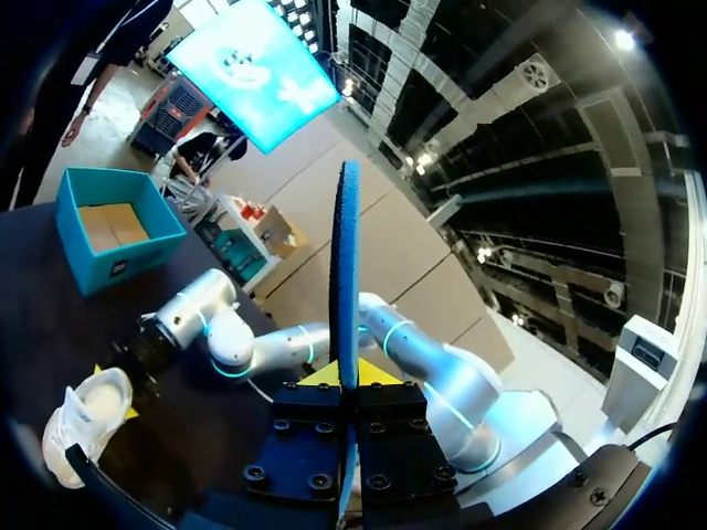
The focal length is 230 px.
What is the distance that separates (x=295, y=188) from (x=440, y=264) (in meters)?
1.580

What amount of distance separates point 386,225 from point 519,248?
6.313m

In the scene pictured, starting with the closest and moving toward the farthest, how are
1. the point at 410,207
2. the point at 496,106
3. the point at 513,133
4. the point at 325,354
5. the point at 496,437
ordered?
the point at 496,437, the point at 325,354, the point at 410,207, the point at 496,106, the point at 513,133

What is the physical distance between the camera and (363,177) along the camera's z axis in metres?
2.091

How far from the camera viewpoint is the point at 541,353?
6.670 ft

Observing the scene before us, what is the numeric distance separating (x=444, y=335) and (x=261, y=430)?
2.055 m

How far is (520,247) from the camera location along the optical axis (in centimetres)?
585.1

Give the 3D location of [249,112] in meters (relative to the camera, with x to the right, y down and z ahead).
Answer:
(-0.617, -0.953, 1.070)

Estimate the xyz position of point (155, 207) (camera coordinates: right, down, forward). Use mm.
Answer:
(-645, -208, 544)

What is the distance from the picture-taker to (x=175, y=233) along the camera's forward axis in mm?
571

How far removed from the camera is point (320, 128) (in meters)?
2.121

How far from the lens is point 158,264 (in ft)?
1.775

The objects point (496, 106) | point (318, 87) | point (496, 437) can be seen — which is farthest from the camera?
point (496, 106)

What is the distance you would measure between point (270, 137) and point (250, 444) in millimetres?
1544

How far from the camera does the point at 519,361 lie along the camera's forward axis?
7.029 feet

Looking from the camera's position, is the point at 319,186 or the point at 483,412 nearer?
the point at 483,412

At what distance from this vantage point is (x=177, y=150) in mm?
1434

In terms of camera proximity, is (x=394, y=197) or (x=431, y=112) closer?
(x=394, y=197)

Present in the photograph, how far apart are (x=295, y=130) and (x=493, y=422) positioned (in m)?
1.698

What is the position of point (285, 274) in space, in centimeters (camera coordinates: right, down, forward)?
(-64.8, 3.9, 223.2)

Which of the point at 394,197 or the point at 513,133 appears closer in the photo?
the point at 394,197

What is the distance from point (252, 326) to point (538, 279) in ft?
25.761

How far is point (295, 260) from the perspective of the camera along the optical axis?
2.214m
